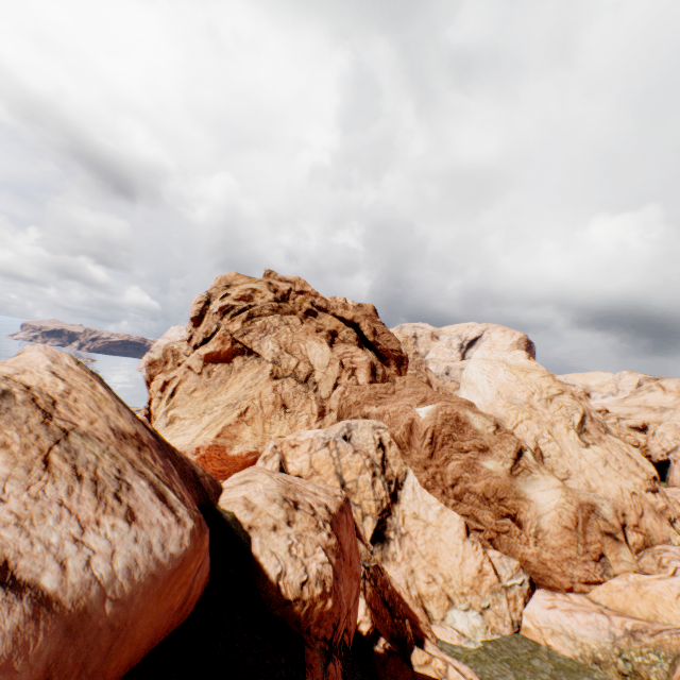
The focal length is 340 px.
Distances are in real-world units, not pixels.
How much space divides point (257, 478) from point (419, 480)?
72.7ft

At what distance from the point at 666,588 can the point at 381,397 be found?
23.8m

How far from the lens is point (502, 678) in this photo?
55.5 feet

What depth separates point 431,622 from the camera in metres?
20.7

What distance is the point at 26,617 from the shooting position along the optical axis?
2451 mm

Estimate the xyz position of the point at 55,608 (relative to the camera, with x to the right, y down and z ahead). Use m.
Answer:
(-2.19, 2.07, 2.62)

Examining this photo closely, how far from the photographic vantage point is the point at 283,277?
4806 centimetres

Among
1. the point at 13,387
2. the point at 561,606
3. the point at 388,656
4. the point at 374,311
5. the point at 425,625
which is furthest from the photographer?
the point at 374,311

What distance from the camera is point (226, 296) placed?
41688 millimetres

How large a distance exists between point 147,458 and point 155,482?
0.61 metres

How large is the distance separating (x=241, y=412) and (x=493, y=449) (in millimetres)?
22983

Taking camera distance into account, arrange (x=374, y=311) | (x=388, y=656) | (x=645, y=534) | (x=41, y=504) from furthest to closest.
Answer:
(x=374, y=311), (x=645, y=534), (x=388, y=656), (x=41, y=504)

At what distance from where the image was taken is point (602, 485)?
28.4 m

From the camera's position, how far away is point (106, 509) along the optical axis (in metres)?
3.49

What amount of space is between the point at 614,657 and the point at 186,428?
1361 inches

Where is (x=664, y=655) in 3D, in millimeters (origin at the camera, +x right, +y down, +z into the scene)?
(16051, 15578, 16812)

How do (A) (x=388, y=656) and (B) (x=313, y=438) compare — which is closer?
(A) (x=388, y=656)

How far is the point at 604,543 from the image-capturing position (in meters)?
24.6

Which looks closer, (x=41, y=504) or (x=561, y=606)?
(x=41, y=504)

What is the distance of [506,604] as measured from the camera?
2202 cm

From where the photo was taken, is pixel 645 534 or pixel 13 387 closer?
pixel 13 387

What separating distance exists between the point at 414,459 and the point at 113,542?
91.0 ft

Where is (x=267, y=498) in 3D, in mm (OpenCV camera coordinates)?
(-1682, 3670, 7855)
